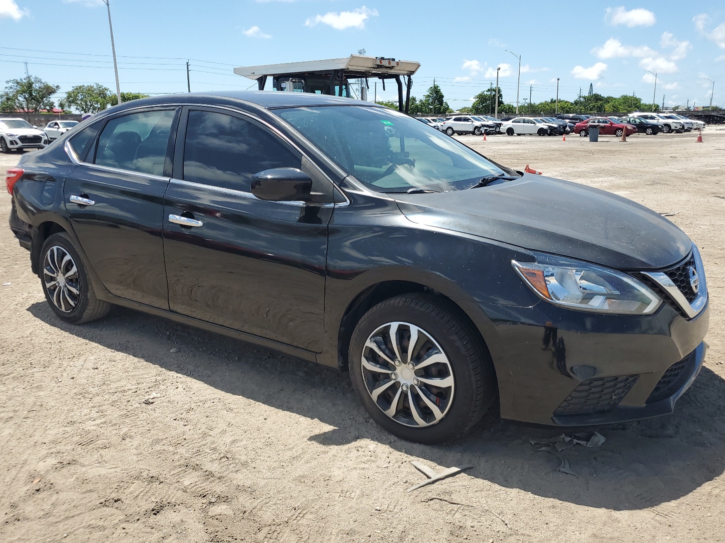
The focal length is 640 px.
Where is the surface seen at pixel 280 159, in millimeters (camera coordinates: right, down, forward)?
(-454, -619, 3522)

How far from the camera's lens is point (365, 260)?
312 cm

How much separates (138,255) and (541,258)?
8.61 ft

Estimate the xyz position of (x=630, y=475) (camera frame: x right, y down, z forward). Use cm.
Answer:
(122, 93, 291)

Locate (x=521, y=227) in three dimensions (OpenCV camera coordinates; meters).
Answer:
(0.72, -0.20, 2.91)

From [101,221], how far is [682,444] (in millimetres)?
3740

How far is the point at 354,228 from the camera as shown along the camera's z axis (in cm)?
318

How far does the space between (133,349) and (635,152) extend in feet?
81.4

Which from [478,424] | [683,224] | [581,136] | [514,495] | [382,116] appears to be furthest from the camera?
[581,136]

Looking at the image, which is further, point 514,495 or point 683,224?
point 683,224

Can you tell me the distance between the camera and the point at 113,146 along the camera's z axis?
4.47 m

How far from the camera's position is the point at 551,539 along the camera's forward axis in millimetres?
2501

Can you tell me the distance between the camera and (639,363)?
2.73 m

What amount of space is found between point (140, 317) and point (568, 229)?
3.58 m

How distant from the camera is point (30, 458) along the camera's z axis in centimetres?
308

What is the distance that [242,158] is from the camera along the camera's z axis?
3712 mm

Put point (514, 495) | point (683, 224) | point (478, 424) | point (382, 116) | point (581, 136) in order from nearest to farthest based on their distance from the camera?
point (514, 495) → point (478, 424) → point (382, 116) → point (683, 224) → point (581, 136)

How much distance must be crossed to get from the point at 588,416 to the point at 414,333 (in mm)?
849

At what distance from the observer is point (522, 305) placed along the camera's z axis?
2725 millimetres

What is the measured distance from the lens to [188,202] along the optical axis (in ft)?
12.5

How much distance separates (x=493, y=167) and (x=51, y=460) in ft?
10.1

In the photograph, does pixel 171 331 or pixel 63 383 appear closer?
pixel 63 383

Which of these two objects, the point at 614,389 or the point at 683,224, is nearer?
the point at 614,389
